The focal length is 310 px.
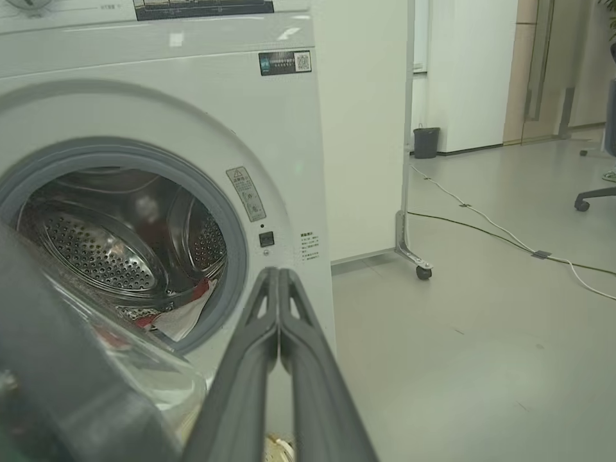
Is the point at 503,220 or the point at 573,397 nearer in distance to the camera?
the point at 573,397

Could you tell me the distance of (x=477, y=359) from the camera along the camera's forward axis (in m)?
0.791

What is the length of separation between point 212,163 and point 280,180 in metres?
0.088

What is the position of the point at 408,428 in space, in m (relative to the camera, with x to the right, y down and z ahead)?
(0.205, 0.403, 0.630)

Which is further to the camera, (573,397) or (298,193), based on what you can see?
(573,397)

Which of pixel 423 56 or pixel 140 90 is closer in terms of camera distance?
pixel 140 90

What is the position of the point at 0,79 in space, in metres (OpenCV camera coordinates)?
(-0.288, -0.144, 0.269)

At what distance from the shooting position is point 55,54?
27.5 cm

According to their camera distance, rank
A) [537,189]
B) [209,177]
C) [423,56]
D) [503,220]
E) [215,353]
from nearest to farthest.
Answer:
[209,177], [215,353], [503,220], [537,189], [423,56]

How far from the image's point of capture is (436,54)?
119.80 inches

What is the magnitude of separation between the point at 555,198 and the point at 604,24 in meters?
2.637

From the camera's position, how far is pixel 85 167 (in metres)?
0.334

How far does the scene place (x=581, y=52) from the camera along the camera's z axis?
3.187 metres

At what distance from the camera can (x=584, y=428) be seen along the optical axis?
60.0 centimetres

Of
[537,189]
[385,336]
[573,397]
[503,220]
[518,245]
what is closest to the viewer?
[573,397]

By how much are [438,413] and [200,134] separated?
70.5 cm

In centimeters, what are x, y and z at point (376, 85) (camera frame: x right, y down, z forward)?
(21.2, -45.5, 101.6)

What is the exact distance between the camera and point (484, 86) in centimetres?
310.8

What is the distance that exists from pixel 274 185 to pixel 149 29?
211mm

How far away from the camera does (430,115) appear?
3284mm

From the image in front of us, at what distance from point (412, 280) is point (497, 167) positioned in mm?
2022

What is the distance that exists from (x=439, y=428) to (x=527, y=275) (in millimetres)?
760

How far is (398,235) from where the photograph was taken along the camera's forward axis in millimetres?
1264
